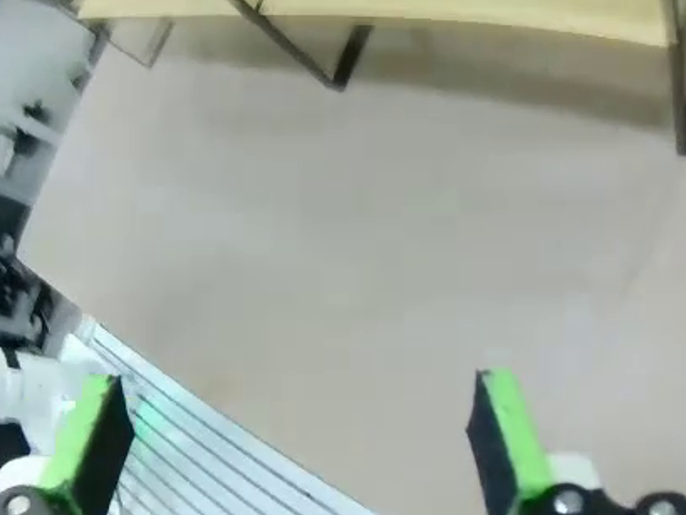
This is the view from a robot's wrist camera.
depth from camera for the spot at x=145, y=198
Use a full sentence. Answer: Relative to the camera, the spot at x=145, y=198 sits at a depth of 32.9 in.
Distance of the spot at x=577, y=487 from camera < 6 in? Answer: yes
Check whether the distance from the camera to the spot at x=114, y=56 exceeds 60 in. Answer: no
